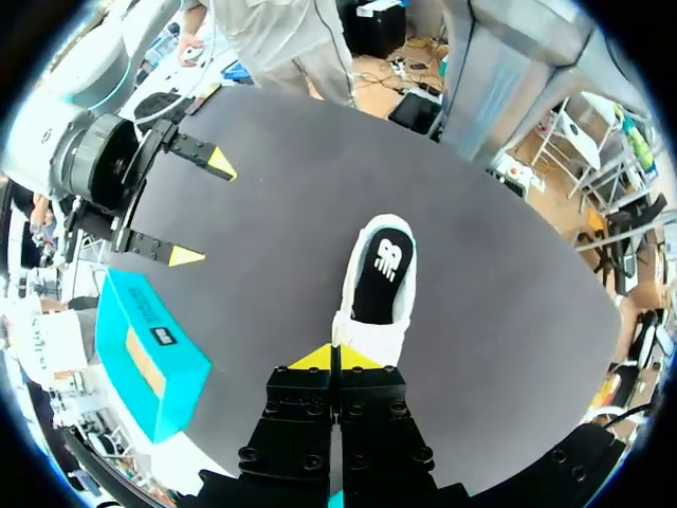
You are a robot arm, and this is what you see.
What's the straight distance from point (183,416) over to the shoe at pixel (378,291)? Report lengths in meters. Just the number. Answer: 0.567
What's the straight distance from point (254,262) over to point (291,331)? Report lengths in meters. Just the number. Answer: 0.149
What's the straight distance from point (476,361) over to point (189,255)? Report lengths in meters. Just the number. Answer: 0.453
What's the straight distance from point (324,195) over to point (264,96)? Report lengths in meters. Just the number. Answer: 0.396
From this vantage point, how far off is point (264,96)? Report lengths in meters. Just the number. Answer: 0.491
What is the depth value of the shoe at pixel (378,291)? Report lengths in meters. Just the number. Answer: 0.310
